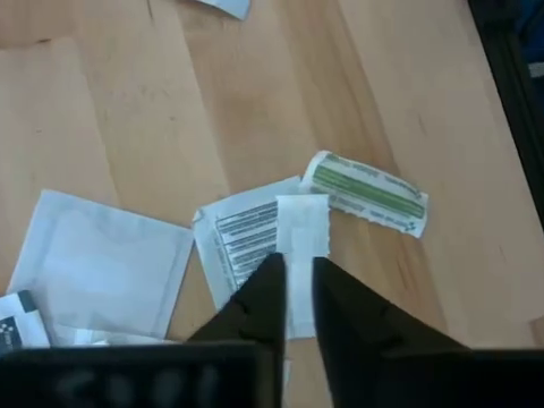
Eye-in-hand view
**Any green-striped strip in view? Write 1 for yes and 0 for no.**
1

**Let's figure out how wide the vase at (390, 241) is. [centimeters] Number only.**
not in view

